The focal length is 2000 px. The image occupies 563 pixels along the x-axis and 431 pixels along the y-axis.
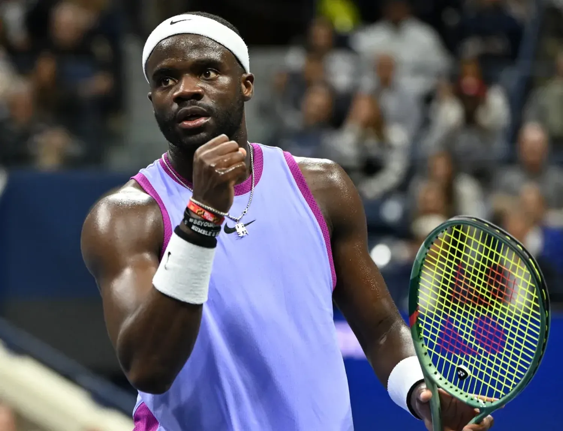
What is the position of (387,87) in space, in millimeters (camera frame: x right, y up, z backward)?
(942, 1139, -17750)

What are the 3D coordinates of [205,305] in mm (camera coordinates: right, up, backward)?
(-204, -242, -5387)

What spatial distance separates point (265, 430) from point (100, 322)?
9.94 m

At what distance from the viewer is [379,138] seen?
16.4 m

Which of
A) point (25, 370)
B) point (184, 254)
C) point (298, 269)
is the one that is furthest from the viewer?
point (25, 370)

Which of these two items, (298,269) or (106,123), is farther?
(106,123)

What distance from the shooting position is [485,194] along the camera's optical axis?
15023mm

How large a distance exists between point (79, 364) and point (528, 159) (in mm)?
3730

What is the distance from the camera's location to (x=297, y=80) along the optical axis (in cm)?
1816

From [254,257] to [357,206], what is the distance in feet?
2.41

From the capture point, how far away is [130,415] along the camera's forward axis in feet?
36.7

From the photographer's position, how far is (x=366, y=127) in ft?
53.4

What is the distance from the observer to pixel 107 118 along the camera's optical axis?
17.4 m

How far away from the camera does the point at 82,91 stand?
1709 centimetres

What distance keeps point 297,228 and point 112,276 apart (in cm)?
73

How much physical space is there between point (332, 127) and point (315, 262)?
11.3 metres

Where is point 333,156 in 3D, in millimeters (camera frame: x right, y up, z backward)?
(407, 463, -15750)

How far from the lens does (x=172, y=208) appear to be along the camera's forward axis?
555 centimetres

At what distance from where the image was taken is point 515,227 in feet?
43.7

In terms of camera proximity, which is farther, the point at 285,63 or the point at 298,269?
the point at 285,63

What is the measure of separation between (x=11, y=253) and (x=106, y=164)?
1515 mm

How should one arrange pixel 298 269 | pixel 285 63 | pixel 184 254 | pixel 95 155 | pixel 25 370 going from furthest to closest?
pixel 285 63 → pixel 95 155 → pixel 25 370 → pixel 298 269 → pixel 184 254

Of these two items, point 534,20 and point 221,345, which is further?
point 534,20
